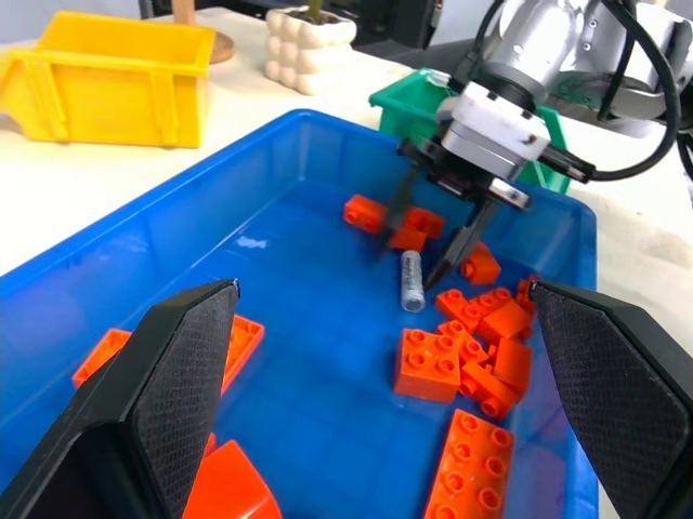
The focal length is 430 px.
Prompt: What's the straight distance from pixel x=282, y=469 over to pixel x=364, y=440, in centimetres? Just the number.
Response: 4.0

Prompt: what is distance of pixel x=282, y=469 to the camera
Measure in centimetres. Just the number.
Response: 18.4

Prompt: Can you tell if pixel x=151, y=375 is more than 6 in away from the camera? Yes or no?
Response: No.

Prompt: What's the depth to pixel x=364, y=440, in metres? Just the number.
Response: 0.200

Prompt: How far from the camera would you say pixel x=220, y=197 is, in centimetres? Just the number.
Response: 26.9

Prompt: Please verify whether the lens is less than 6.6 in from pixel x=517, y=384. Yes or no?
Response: No.

